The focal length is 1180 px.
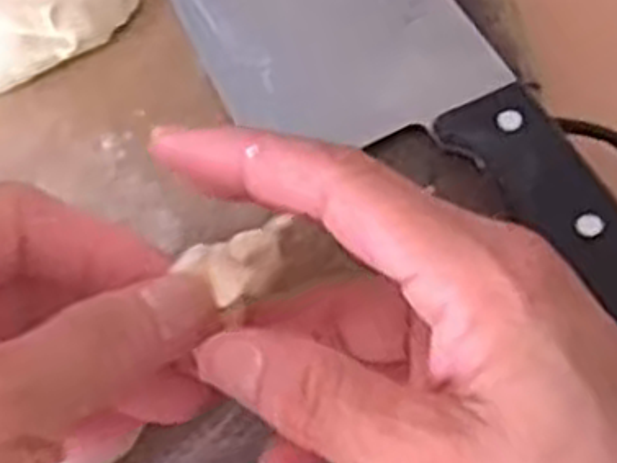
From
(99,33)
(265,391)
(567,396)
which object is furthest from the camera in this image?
(99,33)

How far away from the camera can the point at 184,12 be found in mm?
389

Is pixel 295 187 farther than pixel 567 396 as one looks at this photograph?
Yes

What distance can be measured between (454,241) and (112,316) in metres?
0.068

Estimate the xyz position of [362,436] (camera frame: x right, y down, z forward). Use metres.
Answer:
(0.010, 0.039, 0.228)

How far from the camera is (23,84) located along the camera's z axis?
0.379m

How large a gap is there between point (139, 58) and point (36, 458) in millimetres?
200

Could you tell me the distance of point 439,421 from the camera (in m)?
0.223

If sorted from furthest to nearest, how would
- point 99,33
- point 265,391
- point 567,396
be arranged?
point 99,33, point 265,391, point 567,396

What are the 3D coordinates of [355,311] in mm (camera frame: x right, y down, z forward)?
(11, 19, 278)

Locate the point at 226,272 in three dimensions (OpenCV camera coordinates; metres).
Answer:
(-0.017, 0.009, 0.251)

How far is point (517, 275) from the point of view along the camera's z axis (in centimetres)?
22.7

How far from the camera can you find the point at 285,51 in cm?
37.4

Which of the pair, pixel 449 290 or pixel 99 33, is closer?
pixel 449 290

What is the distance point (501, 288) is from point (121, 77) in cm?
19.3

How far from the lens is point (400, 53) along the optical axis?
36.7 cm

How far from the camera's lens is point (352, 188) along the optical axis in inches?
9.26

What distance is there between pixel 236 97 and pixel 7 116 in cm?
7.4

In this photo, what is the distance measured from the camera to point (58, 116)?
375 millimetres

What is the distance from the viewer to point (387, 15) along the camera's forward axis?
37.8 cm

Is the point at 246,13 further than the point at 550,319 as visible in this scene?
Yes

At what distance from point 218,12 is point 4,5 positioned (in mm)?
68
